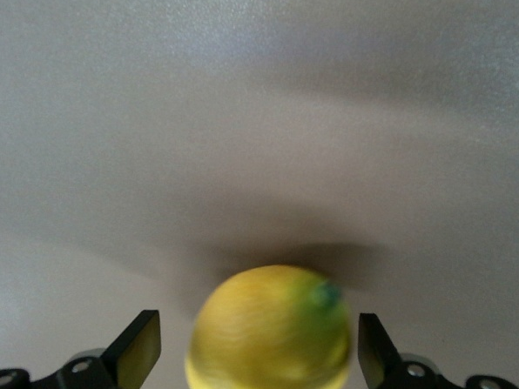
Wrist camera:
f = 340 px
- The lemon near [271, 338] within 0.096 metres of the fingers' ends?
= yes
